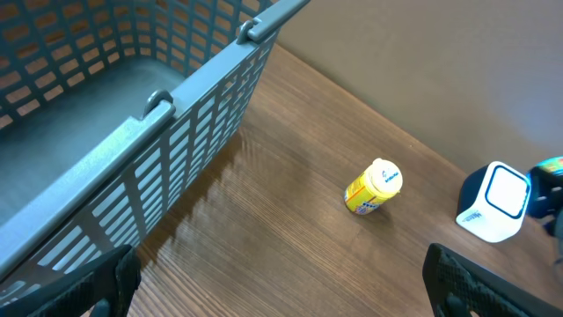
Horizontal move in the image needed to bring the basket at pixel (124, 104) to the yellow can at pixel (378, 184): right.
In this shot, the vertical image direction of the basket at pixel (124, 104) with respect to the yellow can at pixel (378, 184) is up.
